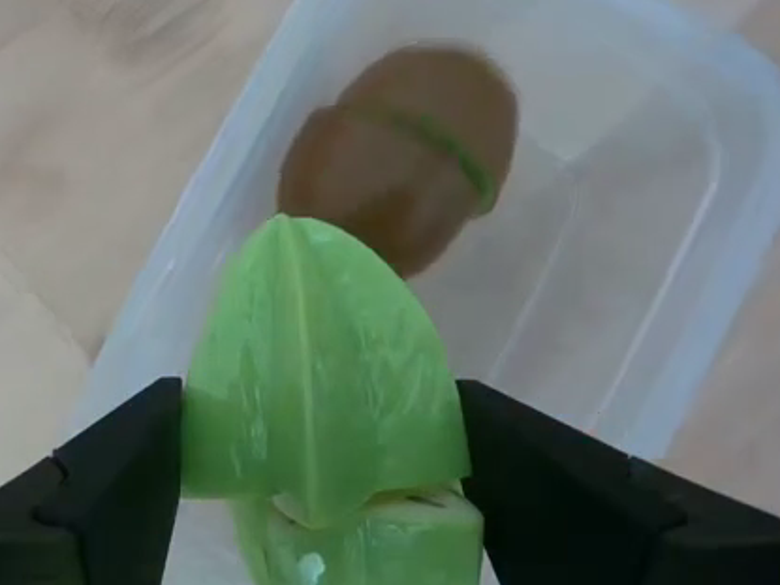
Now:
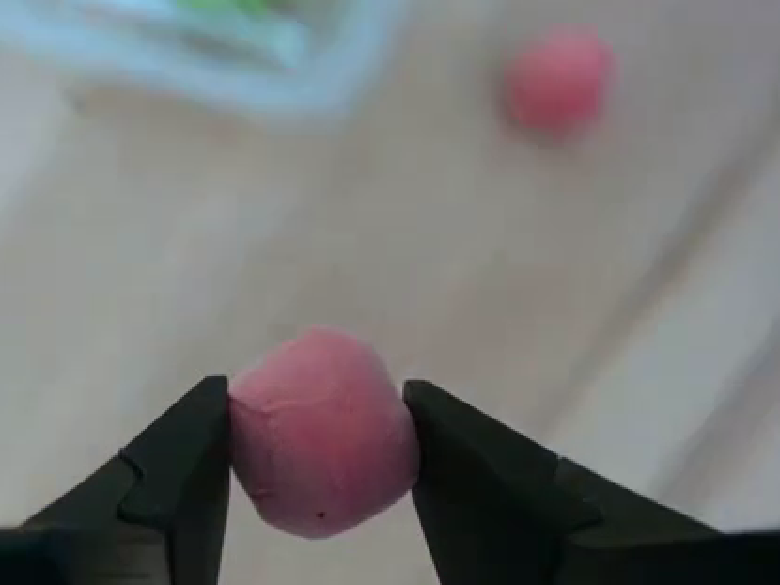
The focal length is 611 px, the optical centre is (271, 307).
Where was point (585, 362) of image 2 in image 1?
out of view
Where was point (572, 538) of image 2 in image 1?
on the gripper
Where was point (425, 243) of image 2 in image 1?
out of view
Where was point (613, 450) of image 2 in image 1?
out of view
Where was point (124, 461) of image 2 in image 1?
on the gripper
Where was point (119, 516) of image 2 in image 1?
on the gripper
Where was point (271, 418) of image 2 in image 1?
moved
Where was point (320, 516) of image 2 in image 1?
moved
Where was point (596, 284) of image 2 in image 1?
out of view
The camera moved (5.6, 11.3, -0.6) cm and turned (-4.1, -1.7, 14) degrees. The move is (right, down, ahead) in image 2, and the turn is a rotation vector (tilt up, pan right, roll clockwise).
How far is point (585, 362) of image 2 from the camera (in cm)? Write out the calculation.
Match in image 1: out of view, so can't triangulate
Depth by eye ≈ 20.6 cm
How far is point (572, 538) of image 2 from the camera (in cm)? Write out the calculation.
Match in image 1: it moves with the camera, so can't triangulate
Depth by eye ≈ 5.8 cm
